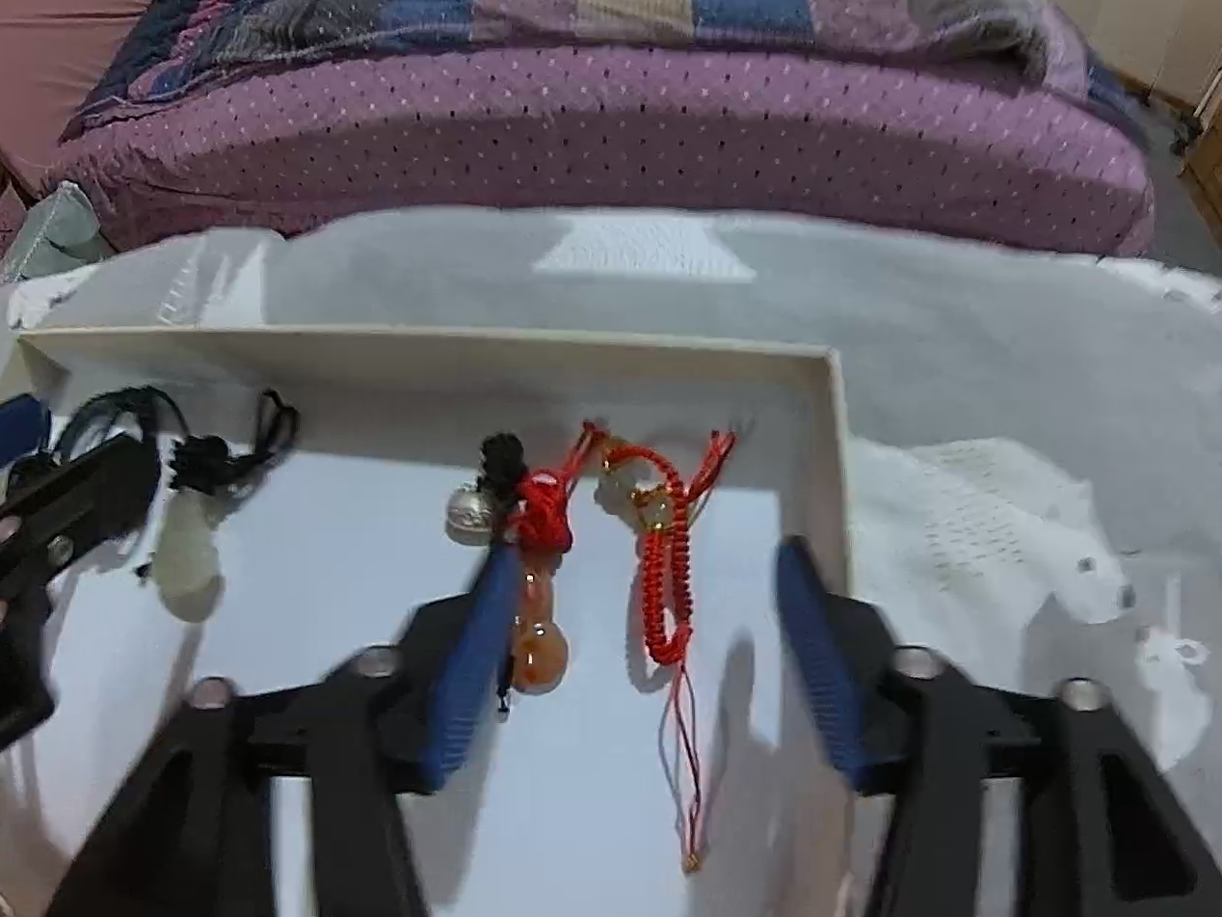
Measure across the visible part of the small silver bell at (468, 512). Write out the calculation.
Real span ≈ 1.7 cm
Endpoints: (468, 483), (468, 546)
Span in the image = 546 − 483 = 63 px
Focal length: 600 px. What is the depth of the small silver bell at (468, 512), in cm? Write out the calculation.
Depth = focal length × real span ÷ span in the image = 600 × 1.7 ÷ 63 = 16.2 cm
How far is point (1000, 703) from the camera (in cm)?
6.7
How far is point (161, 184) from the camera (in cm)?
77.9
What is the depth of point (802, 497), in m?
0.144
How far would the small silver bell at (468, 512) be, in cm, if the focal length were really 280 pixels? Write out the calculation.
Depth = focal length × real span ÷ span in the image = 280 × 1.7 ÷ 63 = 7.6 cm
